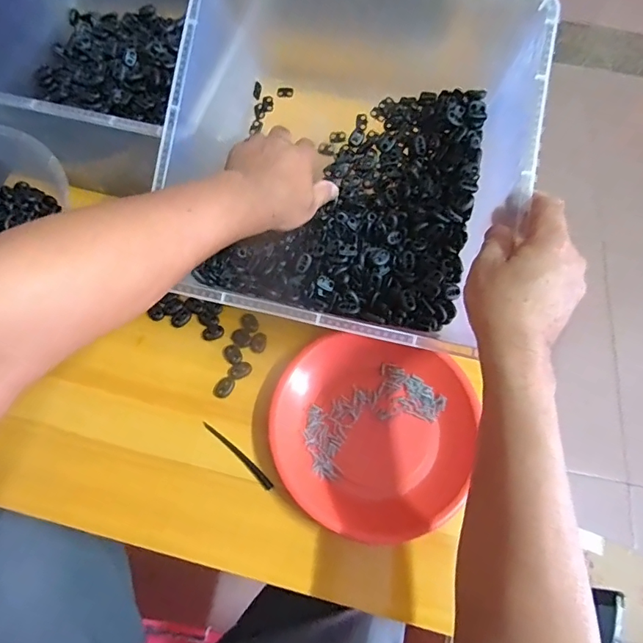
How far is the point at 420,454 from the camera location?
1.430ft

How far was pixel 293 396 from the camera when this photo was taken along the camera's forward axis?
44.0 centimetres

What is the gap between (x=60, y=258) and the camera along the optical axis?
23.7 cm

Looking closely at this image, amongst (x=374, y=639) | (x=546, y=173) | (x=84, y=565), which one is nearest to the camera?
(x=374, y=639)

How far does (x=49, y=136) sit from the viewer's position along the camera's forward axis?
0.54 meters

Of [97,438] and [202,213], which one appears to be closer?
[202,213]

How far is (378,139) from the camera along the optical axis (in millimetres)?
508

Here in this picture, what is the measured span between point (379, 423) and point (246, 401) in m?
0.13

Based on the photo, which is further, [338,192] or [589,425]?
[589,425]

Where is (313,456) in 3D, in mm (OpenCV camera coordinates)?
(-8, 126, 429)

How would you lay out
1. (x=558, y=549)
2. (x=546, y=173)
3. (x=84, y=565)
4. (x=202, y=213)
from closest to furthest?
(x=558, y=549) → (x=202, y=213) → (x=84, y=565) → (x=546, y=173)

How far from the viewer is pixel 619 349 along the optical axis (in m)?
1.02

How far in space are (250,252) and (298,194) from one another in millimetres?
87

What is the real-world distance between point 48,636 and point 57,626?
0.01 meters

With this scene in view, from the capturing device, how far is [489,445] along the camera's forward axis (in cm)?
30.0

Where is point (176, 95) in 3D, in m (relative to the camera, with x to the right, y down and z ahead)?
(-0.120, -0.188, 0.382)

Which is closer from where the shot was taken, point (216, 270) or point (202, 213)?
point (202, 213)

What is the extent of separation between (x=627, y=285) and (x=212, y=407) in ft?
3.36

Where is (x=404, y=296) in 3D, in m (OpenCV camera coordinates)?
(0.079, -0.023, 0.436)

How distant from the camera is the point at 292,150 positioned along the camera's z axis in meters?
0.44

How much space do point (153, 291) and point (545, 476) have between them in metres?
0.27

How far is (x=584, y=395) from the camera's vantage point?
107.6 cm

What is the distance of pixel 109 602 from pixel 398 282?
1.414 ft
